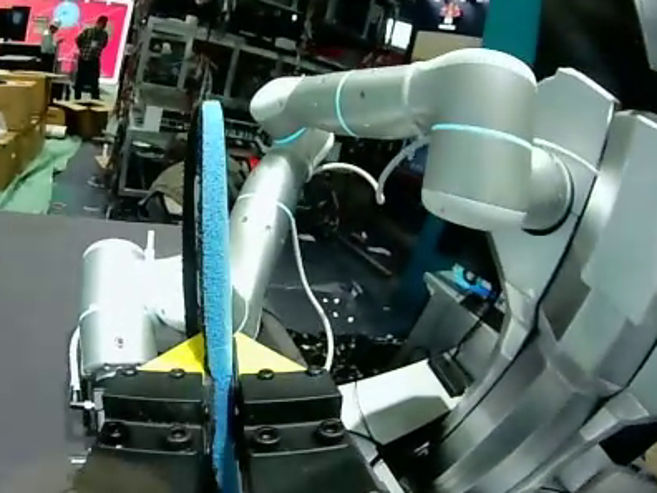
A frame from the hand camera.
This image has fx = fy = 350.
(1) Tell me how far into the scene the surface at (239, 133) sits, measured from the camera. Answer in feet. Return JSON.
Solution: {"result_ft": 7.6}
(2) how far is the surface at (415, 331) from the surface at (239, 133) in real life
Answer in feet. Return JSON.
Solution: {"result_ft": 5.8}
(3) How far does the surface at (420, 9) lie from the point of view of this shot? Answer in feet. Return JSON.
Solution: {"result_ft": 18.1}
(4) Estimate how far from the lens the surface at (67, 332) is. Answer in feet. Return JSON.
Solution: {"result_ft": 1.5}
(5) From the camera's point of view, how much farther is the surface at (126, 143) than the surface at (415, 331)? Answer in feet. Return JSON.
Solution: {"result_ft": 2.2}
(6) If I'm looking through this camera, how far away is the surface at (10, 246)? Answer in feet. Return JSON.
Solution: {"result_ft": 1.7}
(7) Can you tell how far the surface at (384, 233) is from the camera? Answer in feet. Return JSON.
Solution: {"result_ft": 12.1}
